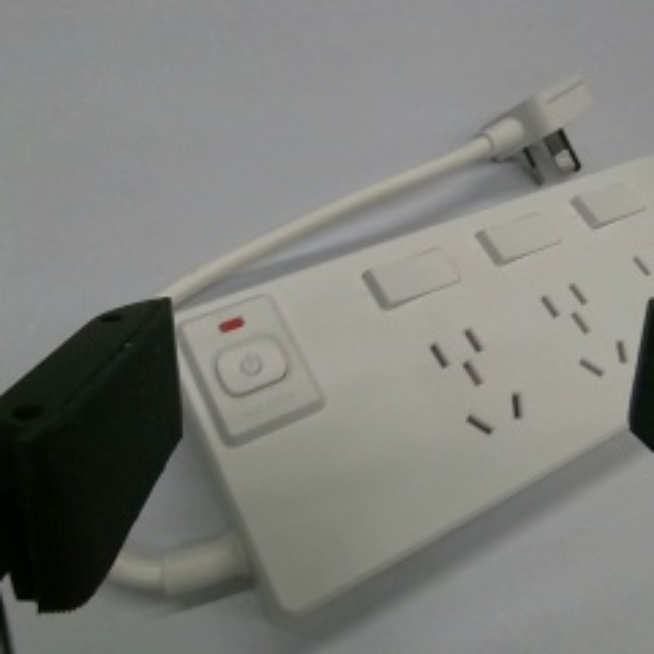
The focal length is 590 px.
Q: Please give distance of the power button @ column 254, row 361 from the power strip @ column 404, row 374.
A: About 1.7 inches apart.
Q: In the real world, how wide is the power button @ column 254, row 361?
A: Somewhere near 0.5 inches.
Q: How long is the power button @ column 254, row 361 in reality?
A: It's 0.7 inches long.
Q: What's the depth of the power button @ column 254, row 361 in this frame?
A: It's roughly 6.4 inches from the lens.
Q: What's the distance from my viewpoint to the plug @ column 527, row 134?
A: Maybe 9.2 inches.
